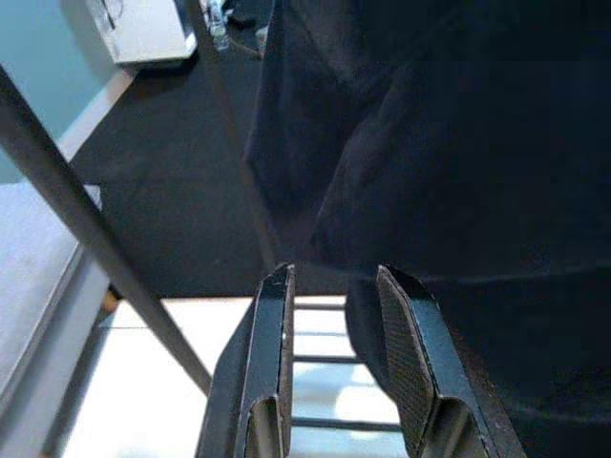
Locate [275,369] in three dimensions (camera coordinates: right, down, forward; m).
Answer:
(-0.005, 0.026, 0.070)

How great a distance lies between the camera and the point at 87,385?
83.5cm

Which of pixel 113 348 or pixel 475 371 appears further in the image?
pixel 113 348

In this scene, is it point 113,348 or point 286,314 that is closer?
point 286,314

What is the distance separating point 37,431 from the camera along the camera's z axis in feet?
2.120

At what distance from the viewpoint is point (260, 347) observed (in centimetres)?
7.4

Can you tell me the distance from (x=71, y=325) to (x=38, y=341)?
8.5 cm

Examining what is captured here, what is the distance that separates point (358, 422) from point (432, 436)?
2.517 ft

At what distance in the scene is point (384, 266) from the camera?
10.4 centimetres

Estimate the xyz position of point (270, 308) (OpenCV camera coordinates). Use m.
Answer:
(-0.007, 0.018, 0.083)

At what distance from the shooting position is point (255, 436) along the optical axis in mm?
66

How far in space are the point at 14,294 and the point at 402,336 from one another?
690mm

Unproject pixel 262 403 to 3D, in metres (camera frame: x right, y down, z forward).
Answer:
(-0.007, 0.030, 0.066)

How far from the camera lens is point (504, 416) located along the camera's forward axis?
0.210ft

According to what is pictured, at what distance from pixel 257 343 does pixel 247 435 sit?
17 mm

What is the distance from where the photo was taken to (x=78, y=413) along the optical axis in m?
0.797

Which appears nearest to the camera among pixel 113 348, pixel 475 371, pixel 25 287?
pixel 475 371

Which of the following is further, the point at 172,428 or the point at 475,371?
the point at 172,428

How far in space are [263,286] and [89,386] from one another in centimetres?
92.9

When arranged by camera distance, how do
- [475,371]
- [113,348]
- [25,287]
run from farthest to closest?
1. [113,348]
2. [25,287]
3. [475,371]

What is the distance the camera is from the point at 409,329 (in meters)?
0.080

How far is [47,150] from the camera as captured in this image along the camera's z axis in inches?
7.82
